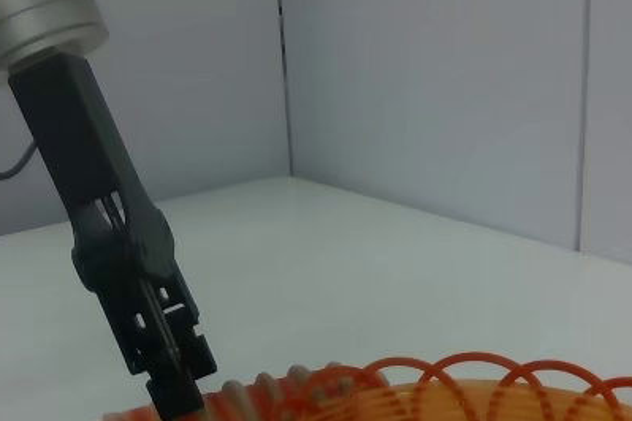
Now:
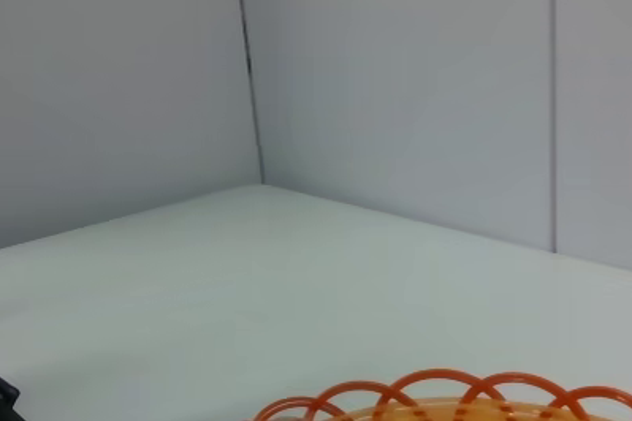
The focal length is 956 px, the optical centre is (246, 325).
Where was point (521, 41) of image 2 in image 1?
[556, 47]
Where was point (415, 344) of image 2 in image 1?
[445, 333]
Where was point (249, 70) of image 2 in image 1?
[283, 64]
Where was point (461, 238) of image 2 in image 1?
[488, 235]
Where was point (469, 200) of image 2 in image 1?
[497, 198]
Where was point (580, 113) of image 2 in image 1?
[610, 118]
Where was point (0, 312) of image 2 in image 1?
[41, 288]
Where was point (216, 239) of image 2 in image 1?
[247, 227]
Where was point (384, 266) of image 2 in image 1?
[412, 259]
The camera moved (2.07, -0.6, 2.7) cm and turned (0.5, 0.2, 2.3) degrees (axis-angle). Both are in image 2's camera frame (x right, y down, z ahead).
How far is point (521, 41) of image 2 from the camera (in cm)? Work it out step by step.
In image 1: (556, 47)
Lens distortion: small
With the camera's turn undone = (556, 47) rotated by (-0.5, -0.2, -2.3) degrees = (540, 44)
Disparity in x = 540 - 521 = 19 px
Pixels from centre = 540 - 246 = 294 px
Depth = (focal length × move right - pixels from centre × move ahead) / disparity = (956 × 2.07 - 294 × 2.7) / 19 = (1978.92 - 793.8) / 19 = 1185.12 / 19 = 62.4 cm
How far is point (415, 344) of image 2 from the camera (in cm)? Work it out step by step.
In image 1: (445, 333)
Lens distortion: small
With the camera's turn undone = (445, 333) rotated by (-0.5, -0.2, -2.3) degrees = (442, 333)
Disparity in x = 442 - 415 = 27 px
Pixels from centre = 442 - 246 = 196 px
Depth = (focal length × move right - pixels from centre × move ahead) / disparity = (956 × 2.07 - 196 × 2.7) / 27 = (1978.92 - 529.2) / 27 = 1449.72 / 27 = 53.7 cm
